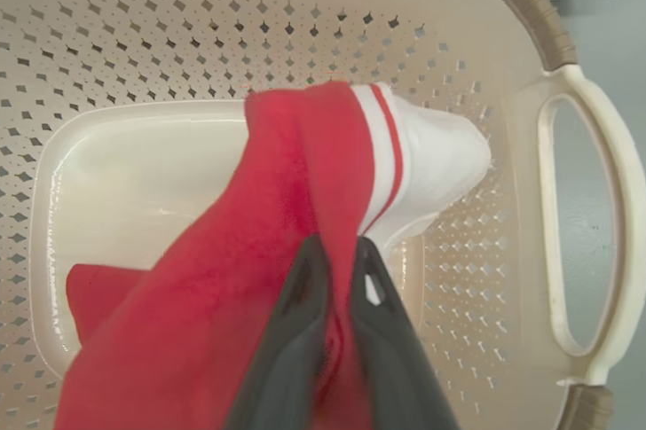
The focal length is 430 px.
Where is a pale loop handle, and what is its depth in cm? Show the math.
Pixel: (571, 88)
Opposite edges: (586, 79), (609, 370)
Span in pixels = √((609 − 586)² + (370 − 79)²) = 292 px
True span ≈ 8.2 cm
Distance = focal length × true span ÷ span in pixels = 430 × 8.2 ÷ 292 = 12.1 cm
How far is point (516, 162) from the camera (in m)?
0.151
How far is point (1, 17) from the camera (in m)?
0.168
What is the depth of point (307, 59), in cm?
20.9
